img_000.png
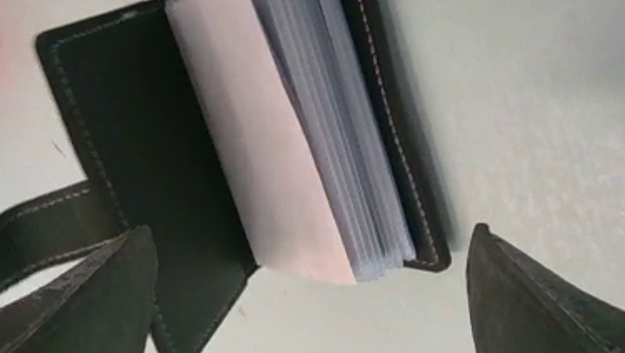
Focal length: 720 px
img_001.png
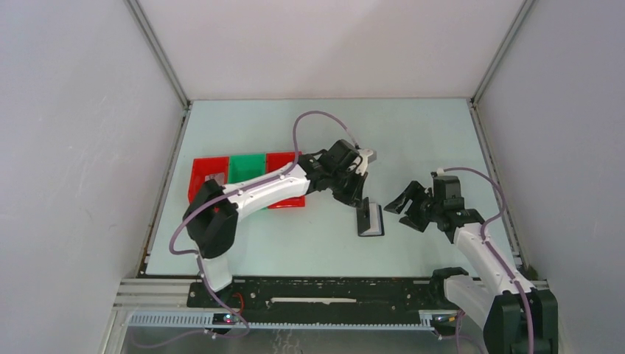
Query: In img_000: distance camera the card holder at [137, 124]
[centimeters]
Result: 21.1 centimetres
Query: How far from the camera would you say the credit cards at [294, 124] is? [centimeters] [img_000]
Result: 20.0 centimetres
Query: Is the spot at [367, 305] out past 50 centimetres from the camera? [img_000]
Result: no
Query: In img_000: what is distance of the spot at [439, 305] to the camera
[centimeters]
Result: 23.5 centimetres
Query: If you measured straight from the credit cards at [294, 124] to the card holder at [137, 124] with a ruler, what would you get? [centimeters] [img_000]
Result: 4.7 centimetres
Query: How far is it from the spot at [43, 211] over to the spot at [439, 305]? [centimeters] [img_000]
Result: 12.5 centimetres
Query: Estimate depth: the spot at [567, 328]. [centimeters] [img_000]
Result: 9.3 centimetres
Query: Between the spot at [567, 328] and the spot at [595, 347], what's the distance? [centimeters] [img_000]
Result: 0.7 centimetres
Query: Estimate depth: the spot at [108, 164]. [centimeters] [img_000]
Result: 20.2 centimetres
